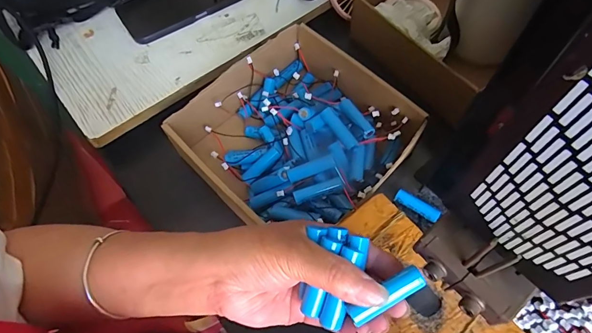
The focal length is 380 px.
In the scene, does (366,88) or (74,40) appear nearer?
(366,88)

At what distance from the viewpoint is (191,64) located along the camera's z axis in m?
0.472

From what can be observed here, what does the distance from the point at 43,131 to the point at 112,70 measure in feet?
0.782

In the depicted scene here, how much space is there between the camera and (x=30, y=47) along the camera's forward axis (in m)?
0.489

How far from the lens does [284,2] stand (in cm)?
52.6

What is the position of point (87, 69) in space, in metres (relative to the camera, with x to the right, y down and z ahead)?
(-0.260, -0.121, 0.479)

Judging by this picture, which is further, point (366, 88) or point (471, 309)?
point (366, 88)

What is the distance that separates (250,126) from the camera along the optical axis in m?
0.457

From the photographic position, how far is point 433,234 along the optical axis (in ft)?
0.671

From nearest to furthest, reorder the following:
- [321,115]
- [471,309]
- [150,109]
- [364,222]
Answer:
[471,309], [364,222], [321,115], [150,109]

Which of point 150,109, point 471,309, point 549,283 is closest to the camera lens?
point 549,283

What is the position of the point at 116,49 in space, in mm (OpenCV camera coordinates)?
(-231, -151, 495)

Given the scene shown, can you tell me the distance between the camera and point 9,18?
484 mm

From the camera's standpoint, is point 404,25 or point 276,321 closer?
point 276,321

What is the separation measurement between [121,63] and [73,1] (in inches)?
4.71

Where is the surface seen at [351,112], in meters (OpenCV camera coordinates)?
(0.061, -0.059, 0.419)

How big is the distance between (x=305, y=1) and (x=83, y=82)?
0.302m

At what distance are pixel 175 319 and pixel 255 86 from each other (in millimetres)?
280

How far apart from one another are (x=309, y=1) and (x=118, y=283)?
1.362 ft

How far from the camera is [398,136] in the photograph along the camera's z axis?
410mm

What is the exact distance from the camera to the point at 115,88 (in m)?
0.459

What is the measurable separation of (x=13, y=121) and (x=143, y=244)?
1.305ft

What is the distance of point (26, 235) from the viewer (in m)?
0.301
